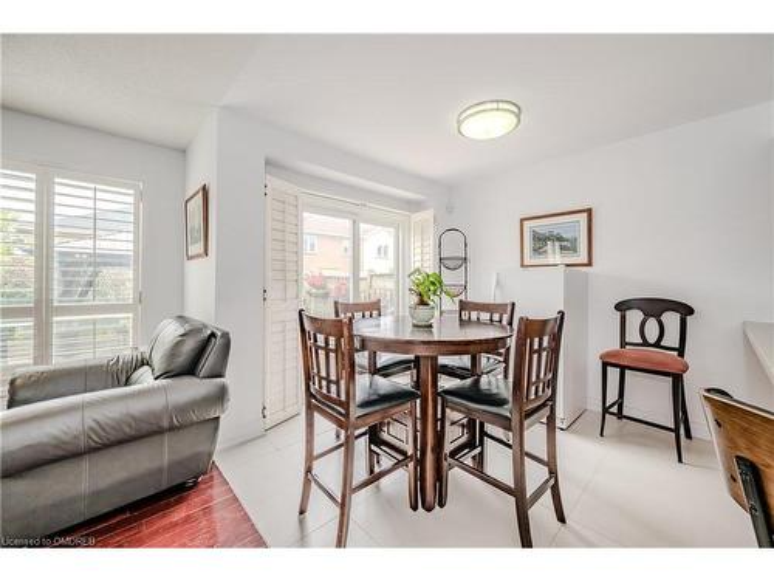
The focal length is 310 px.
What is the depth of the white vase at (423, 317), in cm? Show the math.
Endpoints: (409, 312), (435, 312)
Real size ~ 16.4 cm
Size in pixels = 435 - 409 = 26 px
Depth = focal length * real size / size in pixels = 310 * 16.4 / 26 = 195.5 cm
